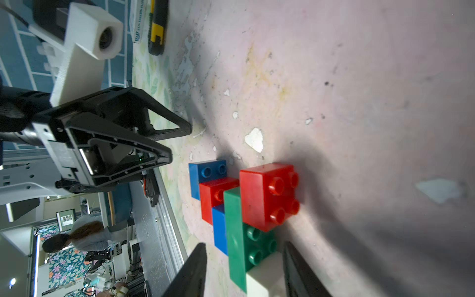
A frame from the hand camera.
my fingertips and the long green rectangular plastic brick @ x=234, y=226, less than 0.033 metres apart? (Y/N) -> Y
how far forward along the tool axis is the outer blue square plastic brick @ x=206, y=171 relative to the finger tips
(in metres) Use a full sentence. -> Looking down the gripper's axis, the fingertips are behind the outer blue square plastic brick @ x=206, y=171 by 0.066 metres.
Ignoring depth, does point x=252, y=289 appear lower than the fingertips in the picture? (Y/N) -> Y.
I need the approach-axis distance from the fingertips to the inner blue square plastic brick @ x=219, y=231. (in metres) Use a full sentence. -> Looking down the gripper's axis, the fingertips are behind the inner blue square plastic brick @ x=219, y=231 by 0.027 metres.
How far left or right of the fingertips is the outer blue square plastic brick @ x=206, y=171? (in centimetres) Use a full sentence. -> The TCP must translate sideways to align with the outer blue square plastic brick @ x=206, y=171, by 3.1 centimetres left.
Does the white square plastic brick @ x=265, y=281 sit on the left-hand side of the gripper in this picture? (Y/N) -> N
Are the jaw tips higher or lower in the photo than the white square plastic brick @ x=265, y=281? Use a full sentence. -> In the photo, the jaw tips appear higher than the white square plastic brick @ x=265, y=281.
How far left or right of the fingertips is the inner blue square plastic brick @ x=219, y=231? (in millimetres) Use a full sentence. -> To line the gripper up with the inner blue square plastic brick @ x=219, y=231, it needs to move 15 millimetres left.
